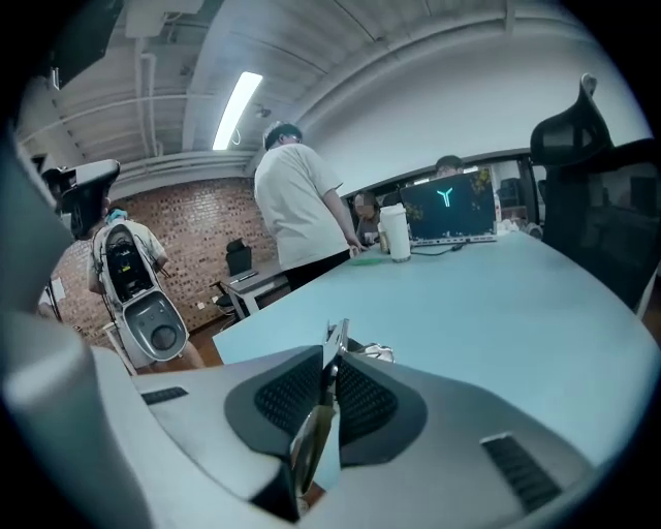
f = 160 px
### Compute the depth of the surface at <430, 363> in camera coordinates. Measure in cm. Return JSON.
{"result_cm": 15}

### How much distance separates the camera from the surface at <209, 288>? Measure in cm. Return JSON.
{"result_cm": 195}

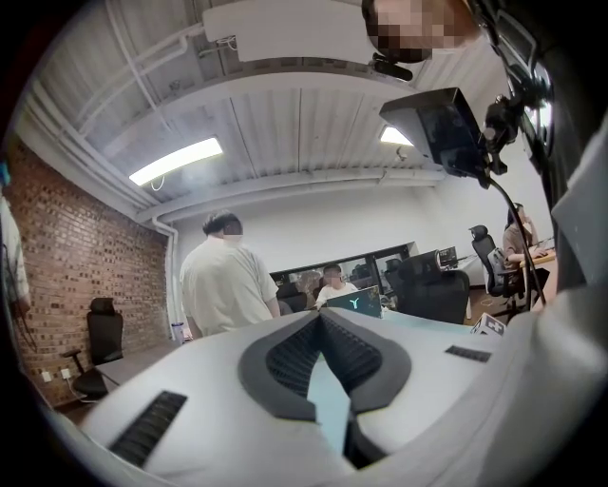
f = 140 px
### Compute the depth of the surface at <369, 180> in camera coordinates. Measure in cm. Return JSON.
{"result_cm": 203}

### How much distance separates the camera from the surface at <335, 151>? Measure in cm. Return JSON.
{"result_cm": 195}

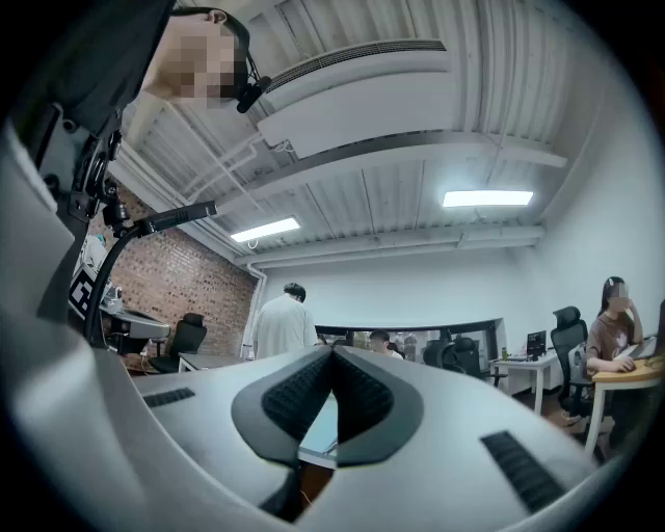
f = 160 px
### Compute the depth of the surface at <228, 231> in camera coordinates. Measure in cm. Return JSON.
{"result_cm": 264}

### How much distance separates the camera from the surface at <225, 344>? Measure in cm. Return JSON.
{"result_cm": 238}

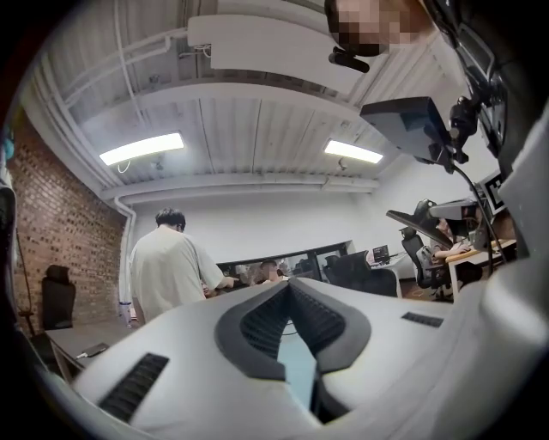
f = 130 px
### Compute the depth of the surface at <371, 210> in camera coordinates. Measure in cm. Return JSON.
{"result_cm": 272}

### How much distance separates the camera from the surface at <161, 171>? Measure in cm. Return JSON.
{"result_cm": 170}

